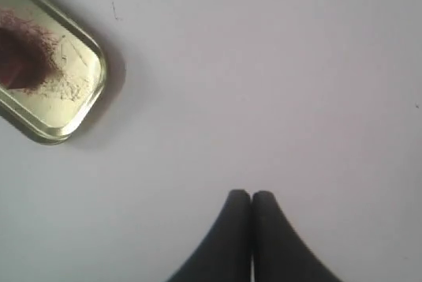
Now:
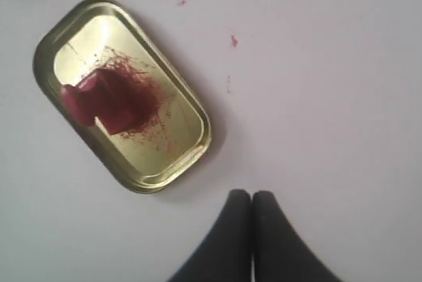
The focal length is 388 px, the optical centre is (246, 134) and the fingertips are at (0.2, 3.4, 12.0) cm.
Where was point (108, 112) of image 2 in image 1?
[3, 69]
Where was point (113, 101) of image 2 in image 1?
[5, 57]
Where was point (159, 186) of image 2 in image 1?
[67, 133]
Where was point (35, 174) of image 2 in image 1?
out of view
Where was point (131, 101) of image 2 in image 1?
[23, 53]
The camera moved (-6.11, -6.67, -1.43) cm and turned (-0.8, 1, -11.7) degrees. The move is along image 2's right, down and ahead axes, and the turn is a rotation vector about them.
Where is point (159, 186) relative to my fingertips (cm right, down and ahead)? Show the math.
In image 1: (67, 133)
Lens distortion: small
With the camera's turn undone = (67, 133) rotated by (0.8, -1, 11.7) degrees = (63, 90)
Shift in x = 63 - 159 = -96 px
Pixels from centre = 63 - 246 = -183 px
Depth = (focal length × move right - pixels from centre × move ahead) / shift = (388 × (-6.11) - (-183) × (-1.43)) / (-96) = (-2370.68 - 261.69) / (-96) = -2632.37 / (-96) = 27.4 cm
Right of the camera = (x - centre x) × depth / focal length = (159 - 246) × 27.4 / 388 = -6.1 cm
Down from the camera = (y - centre y) × depth / focal length = (186 - 134) × 27.4 / 388 = 3.7 cm
Offset = (right, down, depth) - fingertips = (-6.1, 3.7, 27.4) - (0.2, 3.4, 12.0) = (-6.3, 0.3, 15.4) cm
Between the fingers? no
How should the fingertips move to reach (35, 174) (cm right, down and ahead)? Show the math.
In image 1: out of view, so can't triangulate
Estimated depth ≈ 30.0 cm
Right of the camera ≈ -16.1 cm
Down from the camera ≈ 3.1 cm
Offset = (right, down, depth) - fingertips = (-16.1, 3.1, 30.0) - (0.2, 3.4, 12.0) = (-16.3, -0.3, 18.0) cm
Between the fingers? no
